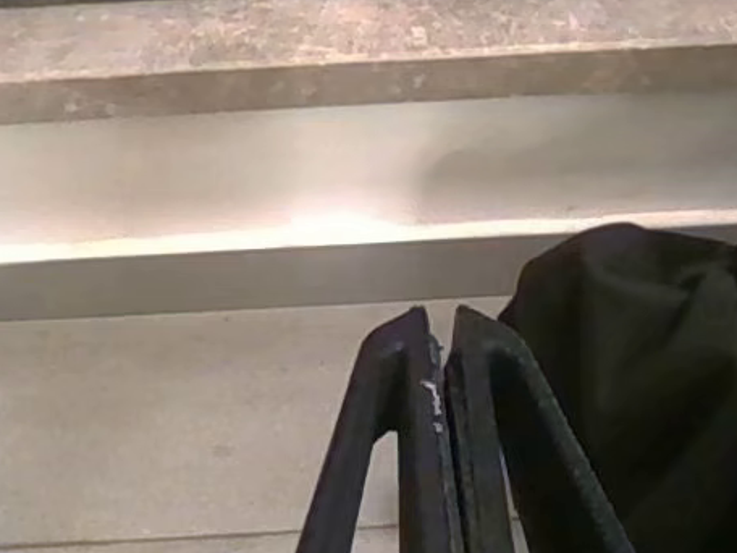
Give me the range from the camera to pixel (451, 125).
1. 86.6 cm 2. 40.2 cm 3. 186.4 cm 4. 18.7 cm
1
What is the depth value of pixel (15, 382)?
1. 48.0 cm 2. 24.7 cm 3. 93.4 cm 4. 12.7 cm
3
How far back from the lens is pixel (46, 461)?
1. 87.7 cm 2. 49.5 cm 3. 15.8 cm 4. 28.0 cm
1
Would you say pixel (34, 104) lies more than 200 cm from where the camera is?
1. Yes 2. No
2
